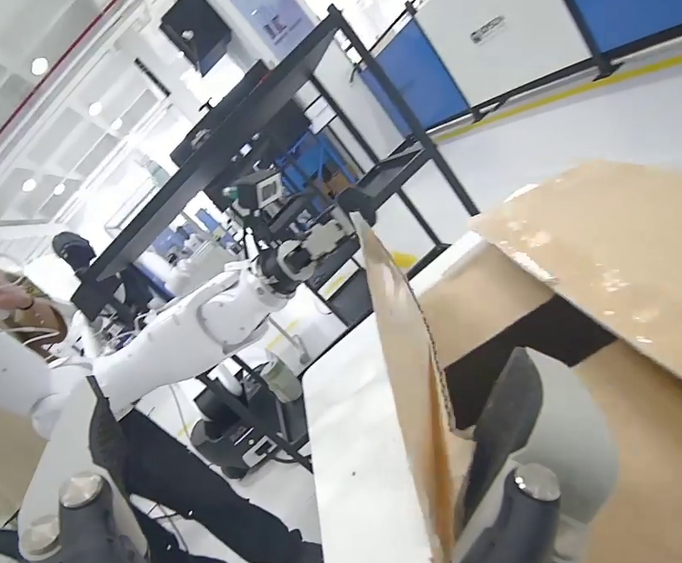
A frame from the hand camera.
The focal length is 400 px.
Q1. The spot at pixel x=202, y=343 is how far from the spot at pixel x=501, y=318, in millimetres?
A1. approx 427 millimetres

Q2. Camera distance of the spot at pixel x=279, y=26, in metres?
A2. Depth: 3.436 metres.

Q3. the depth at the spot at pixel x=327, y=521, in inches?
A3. Approximately 17.4 inches.

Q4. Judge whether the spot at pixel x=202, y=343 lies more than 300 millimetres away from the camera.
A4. yes

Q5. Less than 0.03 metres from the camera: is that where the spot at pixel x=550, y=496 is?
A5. no

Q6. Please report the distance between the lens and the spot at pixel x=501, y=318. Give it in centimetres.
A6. The camera is 30.5 centimetres from the spot at pixel x=501, y=318.

